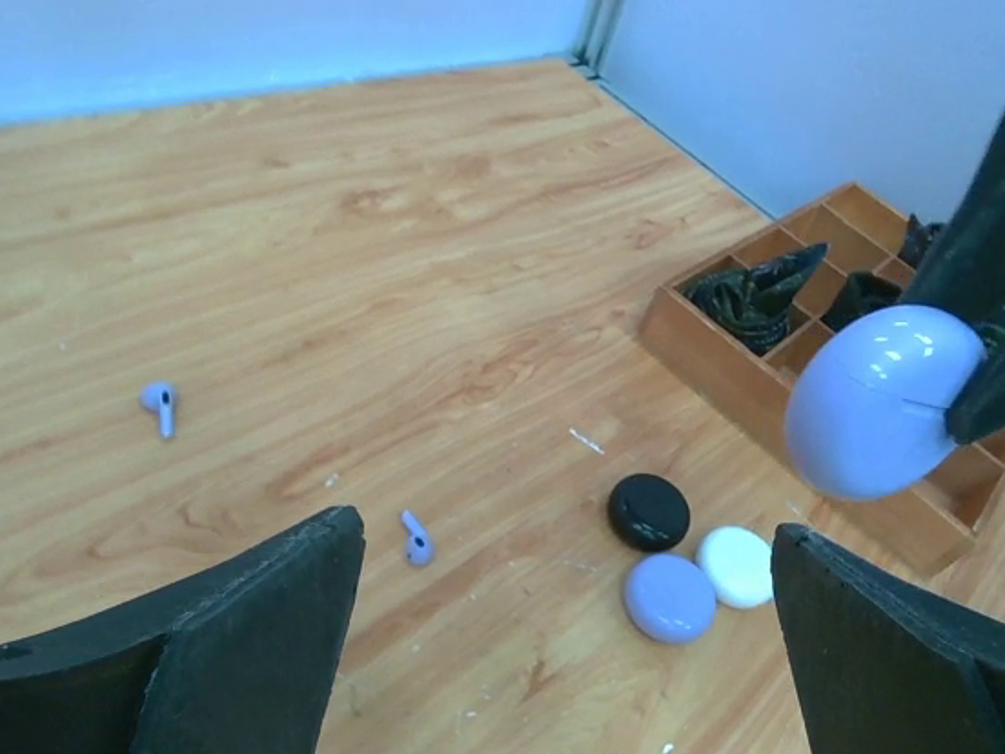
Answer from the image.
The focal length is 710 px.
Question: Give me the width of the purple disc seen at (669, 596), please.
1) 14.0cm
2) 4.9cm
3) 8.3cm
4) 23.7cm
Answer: 2

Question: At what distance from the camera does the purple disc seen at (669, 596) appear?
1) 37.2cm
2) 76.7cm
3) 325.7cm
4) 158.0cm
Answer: 1

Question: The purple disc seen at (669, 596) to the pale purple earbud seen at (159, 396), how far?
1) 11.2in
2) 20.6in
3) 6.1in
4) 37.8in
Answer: 1

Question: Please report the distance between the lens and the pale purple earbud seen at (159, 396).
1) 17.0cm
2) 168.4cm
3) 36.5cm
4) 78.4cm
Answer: 3

